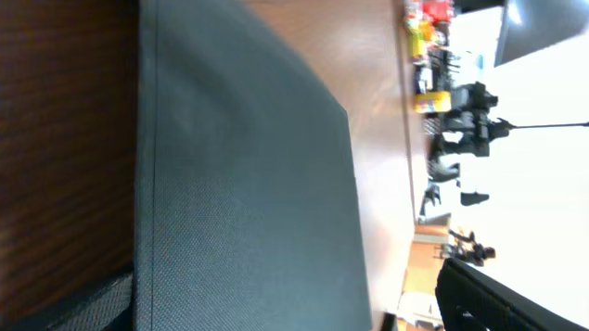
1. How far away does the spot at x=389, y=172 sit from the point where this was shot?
25.2in.
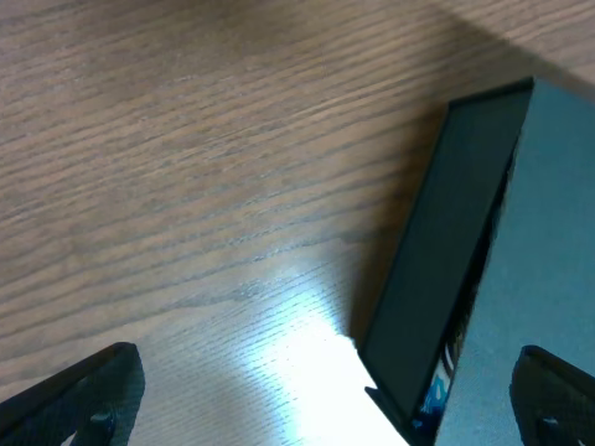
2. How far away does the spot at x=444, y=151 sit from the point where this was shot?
9.7in.
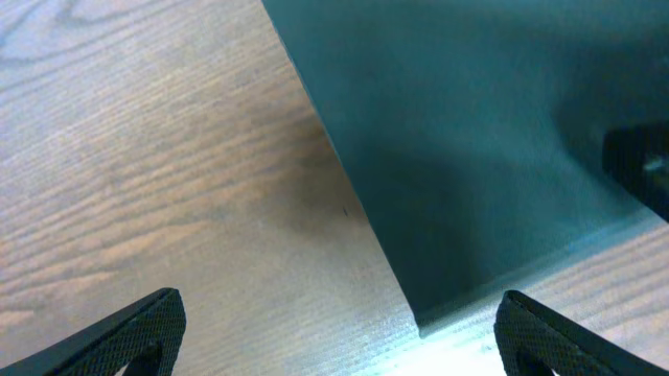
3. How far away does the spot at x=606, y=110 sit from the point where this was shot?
5.3in.
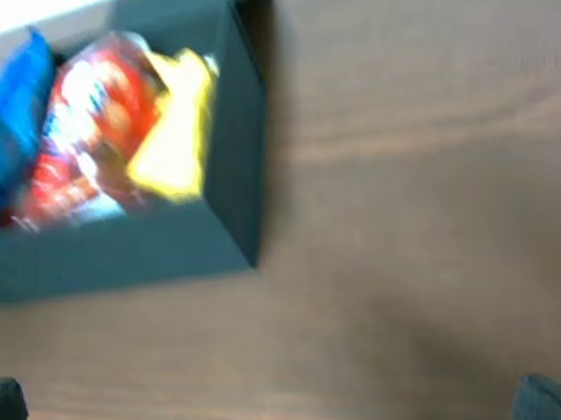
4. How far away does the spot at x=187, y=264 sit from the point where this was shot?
11.8in.
